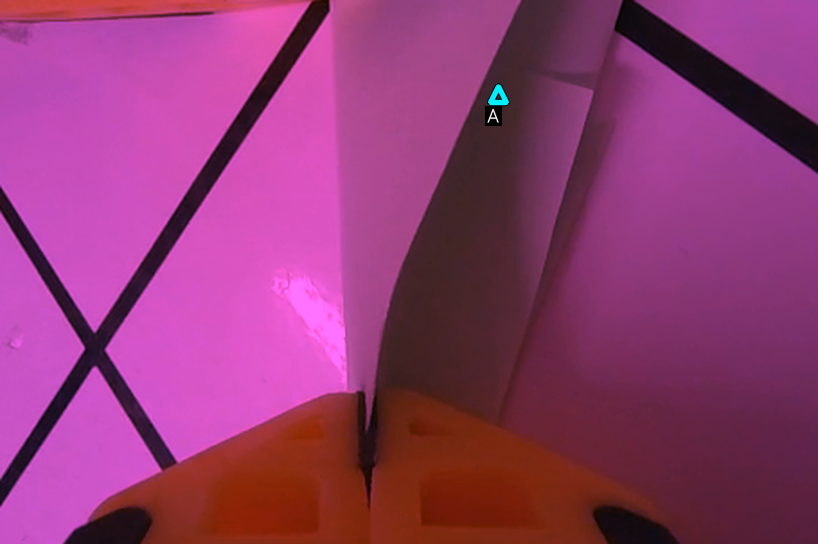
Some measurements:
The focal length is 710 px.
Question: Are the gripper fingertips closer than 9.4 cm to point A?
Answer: yes

